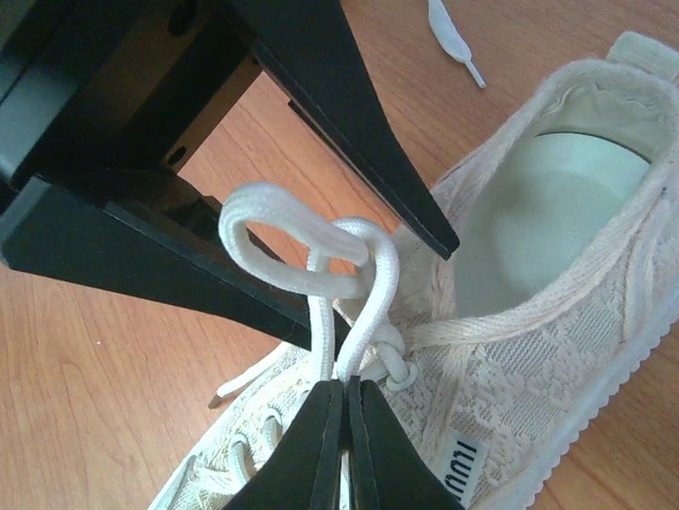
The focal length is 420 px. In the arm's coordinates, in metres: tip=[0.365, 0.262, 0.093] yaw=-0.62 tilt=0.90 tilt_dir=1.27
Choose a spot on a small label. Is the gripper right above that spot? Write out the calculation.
Small label: at (463, 457)
Spot straight below the gripper: (344, 401)
Error right in the picture ≈ 0.022 m
Error up in the picture ≈ -0.012 m
Picture right, in the arm's axes = (cos(yaw), sin(yaw)) = (cos(-0.62), sin(-0.62)) = (0.814, -0.581)
Picture up, in the arm's axes = (-sin(yaw), cos(yaw)) = (0.581, 0.814)
Move = error right × picture right + error up × picture up = 0.022 × (0.814, -0.581) + (-0.012) × (0.581, 0.814) = (0.011, -0.023) m
New position = tip + move = (0.365, 0.262) + (0.011, -0.023) = (0.376, 0.239) m
Length of the move = √(0.011² + (-0.023)²) = 0.025 m
Lined up (within 0.02 m)? 0.025 ≥ 0.02, so no
